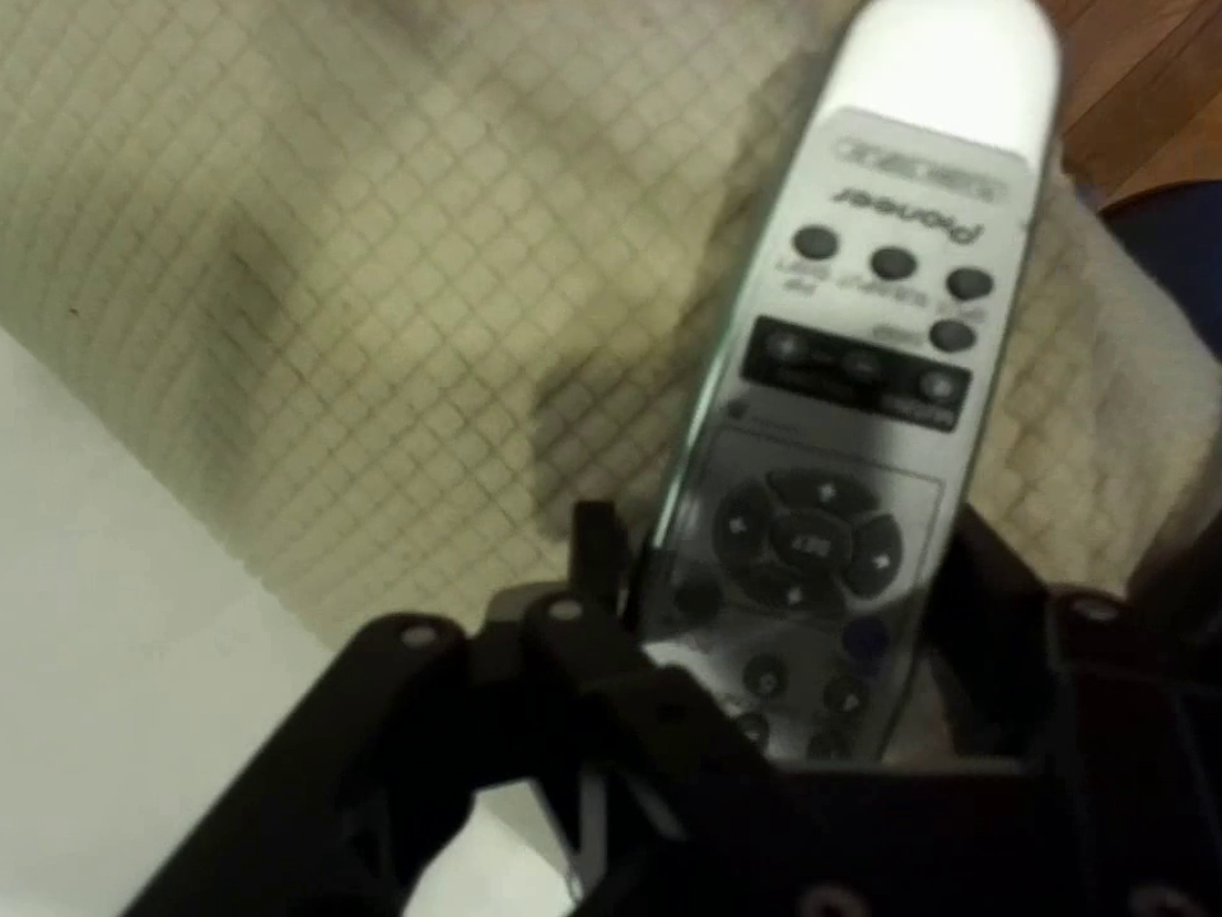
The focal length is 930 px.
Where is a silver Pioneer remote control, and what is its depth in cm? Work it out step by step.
Location: (798, 539)
Endpoints: (727, 326), (986, 404)
Apparent size = √((986 − 727)² + (404 − 326)²) = 270 px
True size ≈ 4.0 cm
Depth = focal length × true size ÷ apparent size = 930 × 4.0 ÷ 270 = 13.8 cm
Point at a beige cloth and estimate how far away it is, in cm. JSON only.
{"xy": [346, 224], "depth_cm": 16.2}
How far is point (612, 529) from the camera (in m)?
0.150
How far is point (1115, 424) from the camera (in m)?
0.173
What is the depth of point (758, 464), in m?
0.140
